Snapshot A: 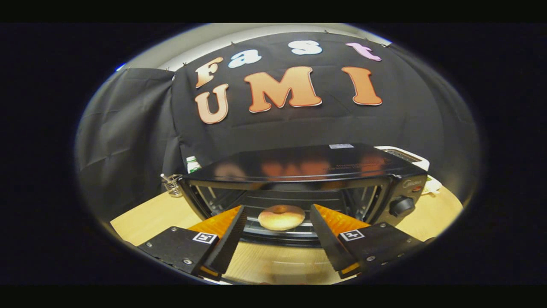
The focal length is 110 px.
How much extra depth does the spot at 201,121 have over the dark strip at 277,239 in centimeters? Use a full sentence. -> The spot at 201,121 is farther from the camera than the dark strip at 277,239 by 46.2 cm.
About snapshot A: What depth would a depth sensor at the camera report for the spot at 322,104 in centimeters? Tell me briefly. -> The spot at 322,104 is at a depth of 54.4 cm.
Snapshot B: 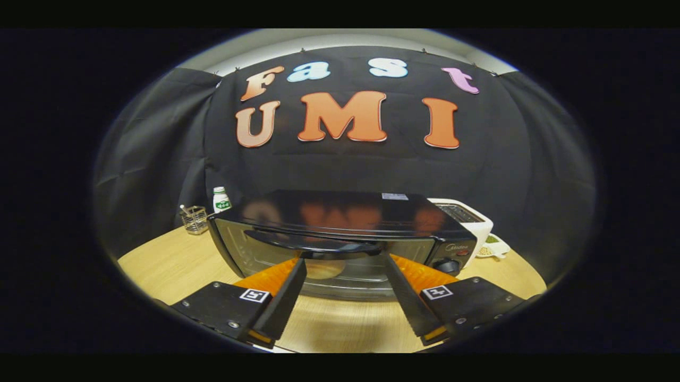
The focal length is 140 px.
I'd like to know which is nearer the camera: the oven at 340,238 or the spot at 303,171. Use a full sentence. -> Out of the oven at 340,238 and the spot at 303,171, closest to the camera is the oven at 340,238.
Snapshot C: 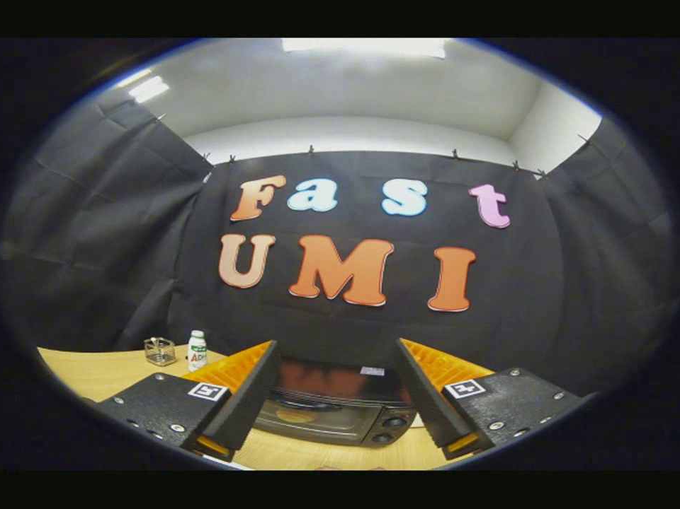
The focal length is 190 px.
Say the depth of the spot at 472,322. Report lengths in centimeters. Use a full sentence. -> From the lens, the spot at 472,322 is about 65.0 cm away.
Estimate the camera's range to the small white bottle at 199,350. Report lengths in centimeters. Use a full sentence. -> Relative to the camera, the small white bottle at 199,350 sits at a depth of 38.8 cm.
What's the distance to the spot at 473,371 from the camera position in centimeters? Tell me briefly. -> The spot at 473,371 sits 7.3 cm from the camera.
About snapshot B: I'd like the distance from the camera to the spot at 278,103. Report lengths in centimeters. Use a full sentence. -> Seen from the camera, the spot at 278,103 lies at a depth of 55.8 cm.
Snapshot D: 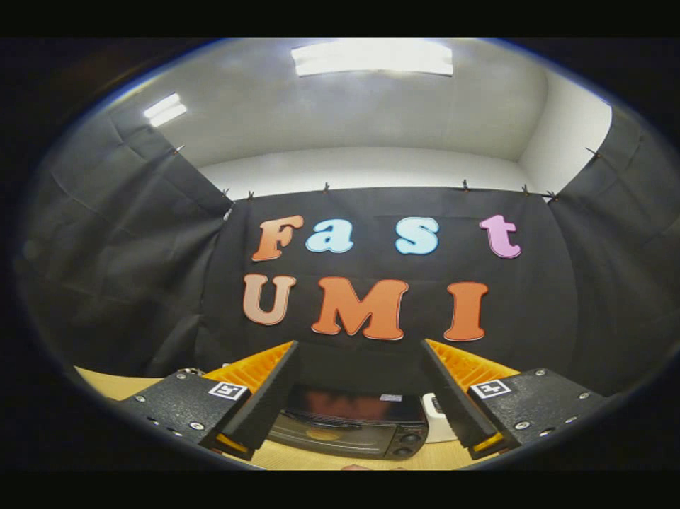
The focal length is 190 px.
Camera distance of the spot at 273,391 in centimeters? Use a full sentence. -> In this image, the depth of the spot at 273,391 is roughly 7.7 cm.
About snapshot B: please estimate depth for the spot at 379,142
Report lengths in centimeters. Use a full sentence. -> The camera is separated from the spot at 379,142 by 60.8 cm.
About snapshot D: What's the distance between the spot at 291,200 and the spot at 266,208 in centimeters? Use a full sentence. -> The distance separating the spot at 291,200 and the spot at 266,208 is roughly 16.7 cm.
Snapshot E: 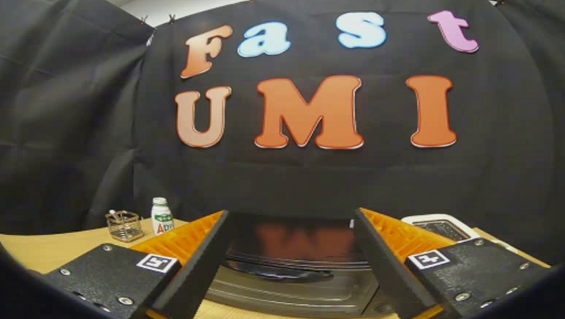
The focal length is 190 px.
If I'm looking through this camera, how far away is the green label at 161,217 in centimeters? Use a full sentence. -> The range from the camera to the green label at 161,217 is 45.6 cm.
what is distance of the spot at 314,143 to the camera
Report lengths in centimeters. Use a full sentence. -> The range from the camera to the spot at 314,143 is 72.7 cm.
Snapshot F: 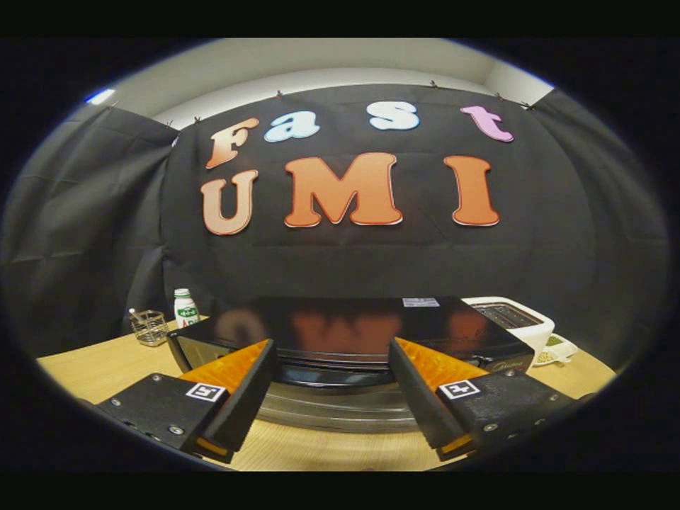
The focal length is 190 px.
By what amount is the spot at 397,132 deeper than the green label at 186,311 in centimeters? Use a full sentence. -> Depth-wise, the spot at 397,132 exceeds the green label at 186,311 by 28.6 cm.
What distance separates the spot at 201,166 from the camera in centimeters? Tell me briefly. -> The depth of the spot at 201,166 is 63.6 cm.
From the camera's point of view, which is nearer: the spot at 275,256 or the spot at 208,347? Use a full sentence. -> Weighing the spot at 275,256 against the spot at 208,347 for camera distance, the nearer is the spot at 208,347.
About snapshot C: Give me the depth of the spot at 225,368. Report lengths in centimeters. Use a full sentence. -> Measured from the camera, the spot at 225,368 is 8.4 cm away.
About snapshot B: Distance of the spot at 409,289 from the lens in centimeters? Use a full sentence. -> In camera coordinates, the spot at 409,289 has a depth of 7.4 cm.
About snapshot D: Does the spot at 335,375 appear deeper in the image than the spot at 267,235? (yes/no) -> No
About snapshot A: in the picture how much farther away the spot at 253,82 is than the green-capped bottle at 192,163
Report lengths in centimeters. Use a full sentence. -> The spot at 253,82 is farther from the camera than the green-capped bottle at 192,163 by 20.7 cm.
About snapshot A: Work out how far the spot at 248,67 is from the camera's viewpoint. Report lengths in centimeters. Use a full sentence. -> The distance from the camera to the spot at 248,67 comes out to 53.9 cm.
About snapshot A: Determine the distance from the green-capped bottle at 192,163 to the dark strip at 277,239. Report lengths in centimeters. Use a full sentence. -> Measured point to point, the green-capped bottle at 192,163 and the dark strip at 277,239 are 41.0 cm apart.
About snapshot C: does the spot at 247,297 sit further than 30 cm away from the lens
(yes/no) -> Yes
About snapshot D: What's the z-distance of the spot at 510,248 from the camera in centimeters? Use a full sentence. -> The spot at 510,248 appears at a camera distance of 68.9 cm.
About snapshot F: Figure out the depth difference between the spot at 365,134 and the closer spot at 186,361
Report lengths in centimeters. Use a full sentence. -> How much farther the spot at 365,134 is than the spot at 186,361 from the camera: 47.5 cm.
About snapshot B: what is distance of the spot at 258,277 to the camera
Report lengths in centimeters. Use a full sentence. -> The distance between the lens and the spot at 258,277 is 8.8 cm.
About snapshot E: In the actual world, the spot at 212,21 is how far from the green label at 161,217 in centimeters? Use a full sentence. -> The real-world distance between the spot at 212,21 and the green label at 161,217 is approximately 97.0 cm.
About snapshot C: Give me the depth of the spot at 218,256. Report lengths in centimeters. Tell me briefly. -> The spot at 218,256 sits 77.7 cm from the camera.
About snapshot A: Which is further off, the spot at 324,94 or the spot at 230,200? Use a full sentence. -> Of the spot at 324,94 and the spot at 230,200, the one farther from the camera is the spot at 324,94.
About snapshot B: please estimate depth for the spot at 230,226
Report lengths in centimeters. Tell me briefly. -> The spot at 230,226 sits 17.2 cm from the camera.
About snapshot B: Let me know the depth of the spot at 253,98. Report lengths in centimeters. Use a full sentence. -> The camera is separated from the spot at 253,98 by 52.9 cm.
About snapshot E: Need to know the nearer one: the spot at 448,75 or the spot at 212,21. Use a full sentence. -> Of the spot at 448,75 and the spot at 212,21, the lower depth value goes to the spot at 448,75.
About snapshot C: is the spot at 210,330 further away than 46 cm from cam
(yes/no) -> Yes
